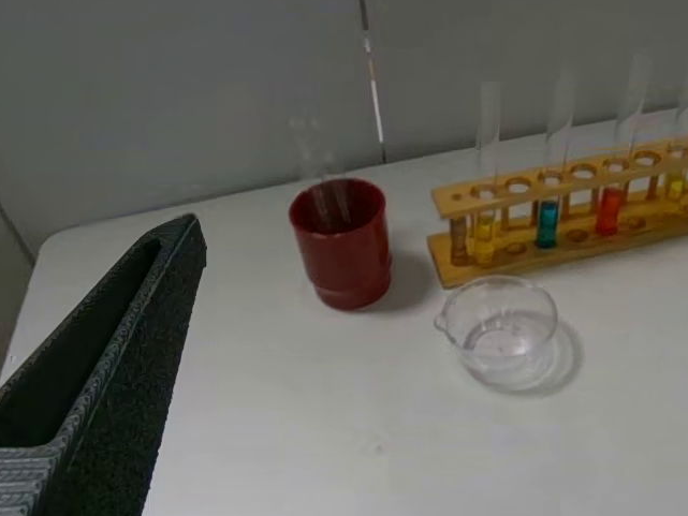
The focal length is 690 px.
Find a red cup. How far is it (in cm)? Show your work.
Location: (339, 206)
Endpoints: (328, 180), (367, 304)
Apparent span = √((367 − 328)² + (304 − 180)²) = 130 px
Actual span ≈ 11.1 cm
Depth = focal length × actual span ÷ apparent span = 690 × 11.1 ÷ 130 = 58.9 cm
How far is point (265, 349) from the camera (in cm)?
57.5
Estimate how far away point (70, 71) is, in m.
0.655
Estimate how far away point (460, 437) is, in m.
0.494
